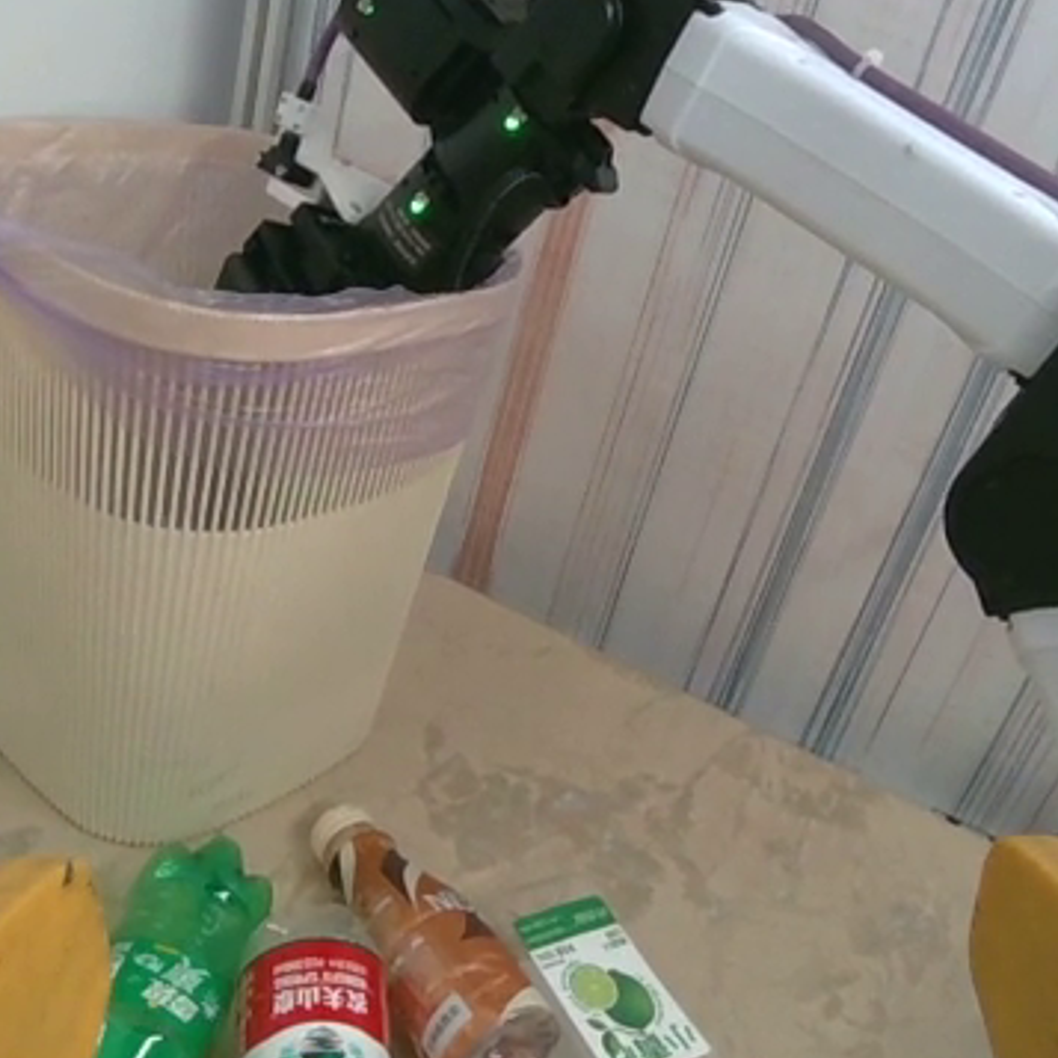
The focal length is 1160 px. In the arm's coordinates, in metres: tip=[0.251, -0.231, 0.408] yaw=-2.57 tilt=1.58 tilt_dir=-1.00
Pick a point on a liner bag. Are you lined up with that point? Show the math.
Liner bag: pixel (220, 348)
Going straight down, the gripper lands: below the image
Error right in the image ≈ -0.097 m
Error up in the image ≈ 0.344 m
Image right, in the arm's axes = (cos(yaw), sin(yaw)) = (cos(-2.57), sin(-2.57)) = (-0.841, -0.541)
Image up, in the arm's axes = (-sin(yaw), cos(yaw)) = (0.541, -0.841)
Move = error right × image right + error up × image up = -0.097 × (-0.841, -0.541) + 0.344 × (0.541, -0.841) = (0.268, -0.237) m
New position = tip + move = (0.251, -0.231) + (0.268, -0.237) = (0.519, -0.468) m
Distance to move = √(0.268² + (-0.237)²) = 0.358 m
Lined up (within 0.02 m)? 0.358 ≥ 0.02, so no
